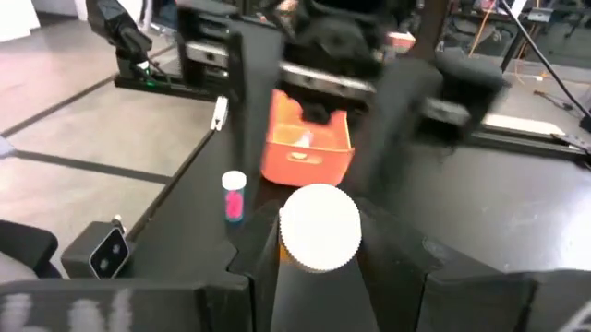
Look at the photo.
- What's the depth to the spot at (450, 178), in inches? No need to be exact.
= 20
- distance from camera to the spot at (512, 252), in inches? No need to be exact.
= 15
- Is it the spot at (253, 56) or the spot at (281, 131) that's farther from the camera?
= spot at (281, 131)
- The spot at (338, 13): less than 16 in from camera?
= yes
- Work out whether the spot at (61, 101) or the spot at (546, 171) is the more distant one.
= spot at (61, 101)
